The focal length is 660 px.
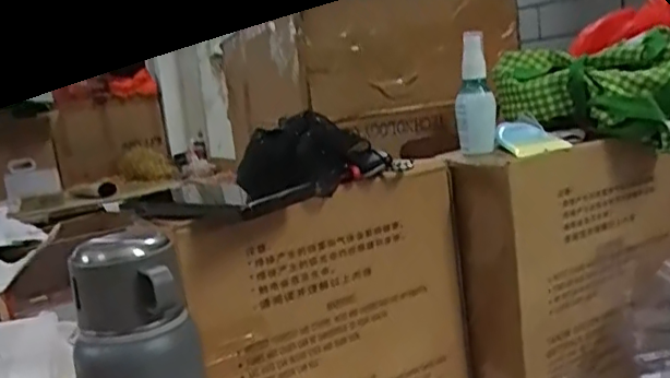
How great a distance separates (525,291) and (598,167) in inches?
5.88

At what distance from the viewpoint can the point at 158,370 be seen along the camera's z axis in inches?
17.87

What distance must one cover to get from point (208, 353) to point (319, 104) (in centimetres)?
39.3

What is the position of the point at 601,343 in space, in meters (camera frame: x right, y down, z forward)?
(0.279, 0.161, 0.686)

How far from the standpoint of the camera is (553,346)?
2.119 ft

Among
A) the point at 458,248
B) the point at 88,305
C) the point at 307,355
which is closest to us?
the point at 88,305

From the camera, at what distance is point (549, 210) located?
0.627 m

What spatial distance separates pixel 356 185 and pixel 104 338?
25.6 cm

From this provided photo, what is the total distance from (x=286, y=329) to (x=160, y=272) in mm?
178

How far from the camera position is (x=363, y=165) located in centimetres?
58.3

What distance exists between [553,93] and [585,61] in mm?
45

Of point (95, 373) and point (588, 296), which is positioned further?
point (588, 296)

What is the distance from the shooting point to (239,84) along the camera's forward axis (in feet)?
3.775

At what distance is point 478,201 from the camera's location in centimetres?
63.3

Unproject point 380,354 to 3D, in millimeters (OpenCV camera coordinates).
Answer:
(43, 157, 622)

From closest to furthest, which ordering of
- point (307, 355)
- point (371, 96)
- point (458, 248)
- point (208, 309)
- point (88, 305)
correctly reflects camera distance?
point (88, 305)
point (208, 309)
point (307, 355)
point (458, 248)
point (371, 96)

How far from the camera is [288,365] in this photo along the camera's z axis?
573 mm

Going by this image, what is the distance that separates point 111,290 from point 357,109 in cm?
49.5

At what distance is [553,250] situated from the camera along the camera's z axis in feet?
2.080

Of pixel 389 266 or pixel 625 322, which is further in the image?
pixel 625 322

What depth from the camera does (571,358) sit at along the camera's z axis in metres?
0.661

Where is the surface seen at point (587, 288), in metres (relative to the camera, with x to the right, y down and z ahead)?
(0.257, 0.101, 0.667)

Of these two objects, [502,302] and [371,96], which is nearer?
[502,302]
